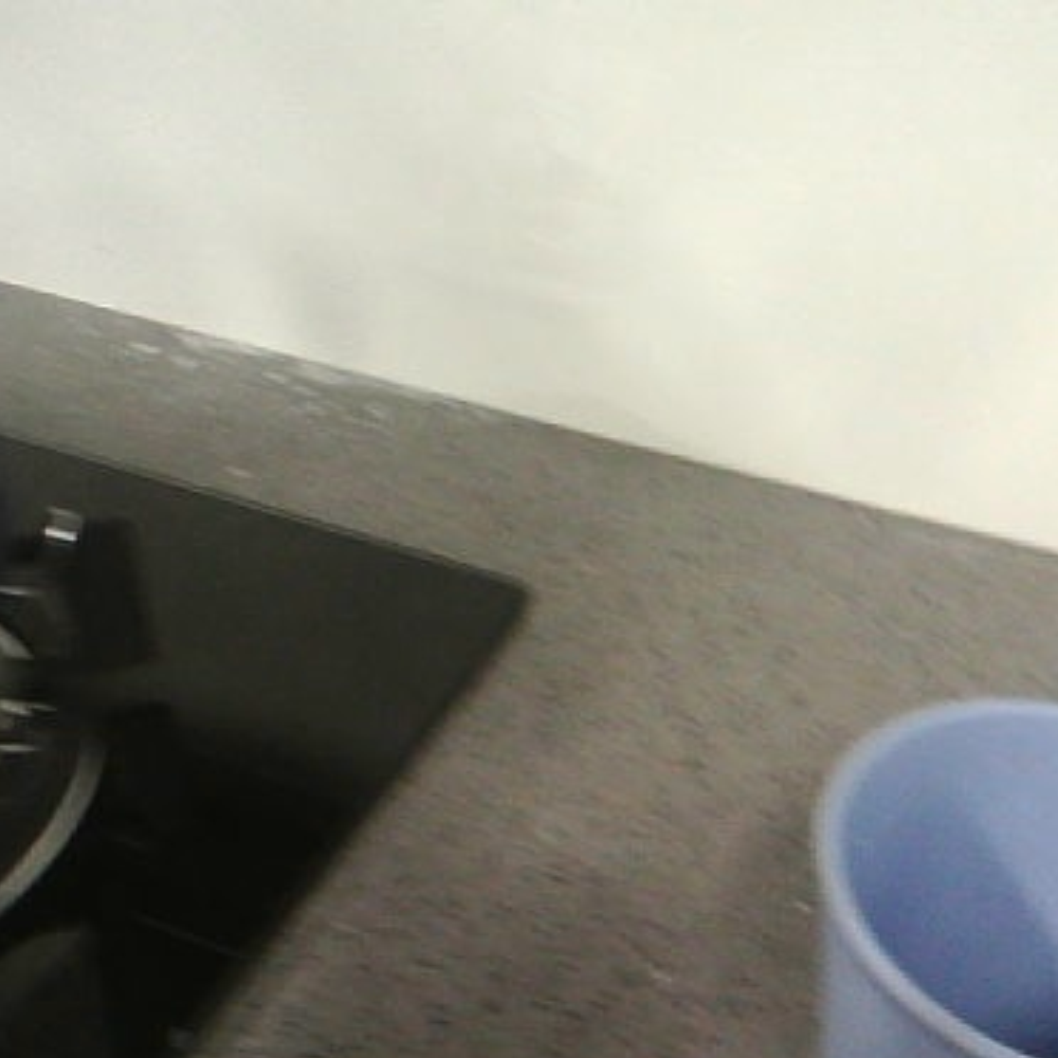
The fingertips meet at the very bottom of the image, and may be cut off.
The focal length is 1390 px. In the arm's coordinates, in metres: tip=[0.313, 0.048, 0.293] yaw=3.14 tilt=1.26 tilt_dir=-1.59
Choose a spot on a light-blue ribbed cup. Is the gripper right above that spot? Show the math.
Light-blue ribbed cup: at (1008, 846)
Going straight down, the gripper lands: below the image
Gap right in the image ≈ 0.073 m
Gap up in the image ≈ 0.110 m
Image right, in the arm's axes = (cos(yaw), sin(yaw)) = (cos(3.14), sin(3.14)) = (-1.000, 0.002)
Image up, in the arm's axes = (-sin(yaw), cos(yaw)) = (-0.002, -1.000)
Move = gap right × image right + gap up × image up = 0.073 × (-1.000, 0.002) + 0.110 × (-0.002, -1.000) = (-0.073, -0.110) m
New position = tip + move = (0.313, 0.048) + (-0.073, -0.110) = (0.240, -0.062) m
Length of the move = √((-0.073)² + (-0.110)²) = 0.132 m
Lined up (within 0.02 m)? 0.132 ≥ 0.02, so no
